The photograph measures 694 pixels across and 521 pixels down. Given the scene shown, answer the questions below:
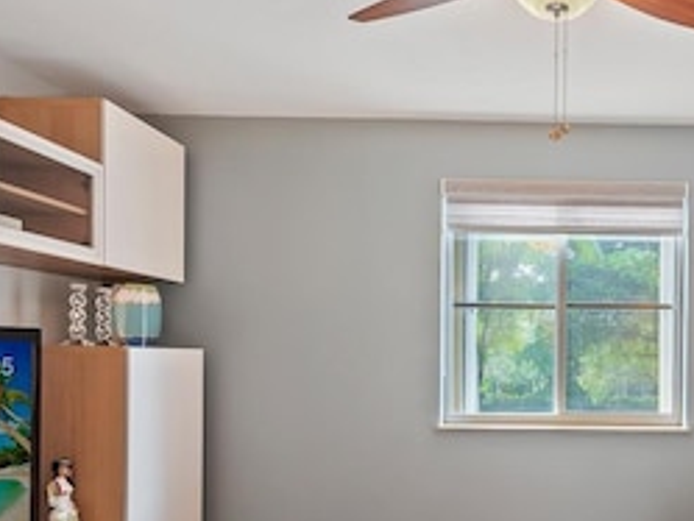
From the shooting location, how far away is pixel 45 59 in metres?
3.40

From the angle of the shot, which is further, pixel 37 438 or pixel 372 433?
pixel 372 433

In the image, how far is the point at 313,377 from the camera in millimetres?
3746

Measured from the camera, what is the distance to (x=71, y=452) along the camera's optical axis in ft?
10.3

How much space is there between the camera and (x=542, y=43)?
2.73 meters

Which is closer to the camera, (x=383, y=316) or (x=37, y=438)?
(x=37, y=438)

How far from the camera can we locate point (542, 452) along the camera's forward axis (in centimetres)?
344

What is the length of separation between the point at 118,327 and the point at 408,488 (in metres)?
1.40

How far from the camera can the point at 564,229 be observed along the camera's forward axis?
354cm

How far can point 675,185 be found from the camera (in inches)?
135

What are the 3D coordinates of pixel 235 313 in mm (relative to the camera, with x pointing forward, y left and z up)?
(3854, 475, -267)

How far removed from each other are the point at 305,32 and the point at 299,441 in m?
1.82

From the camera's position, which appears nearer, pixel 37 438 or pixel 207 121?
pixel 37 438

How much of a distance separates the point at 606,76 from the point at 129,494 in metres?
2.40

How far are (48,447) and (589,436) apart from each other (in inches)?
86.2

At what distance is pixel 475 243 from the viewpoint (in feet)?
12.2

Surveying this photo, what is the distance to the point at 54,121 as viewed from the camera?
329 centimetres

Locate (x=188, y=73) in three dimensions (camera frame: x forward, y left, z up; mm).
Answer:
(3394, 558, 697)

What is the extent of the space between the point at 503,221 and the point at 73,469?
2.02 m

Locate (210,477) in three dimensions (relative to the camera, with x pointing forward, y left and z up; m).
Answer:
(3.79, 0.60, -1.03)

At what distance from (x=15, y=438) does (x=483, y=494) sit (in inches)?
72.9
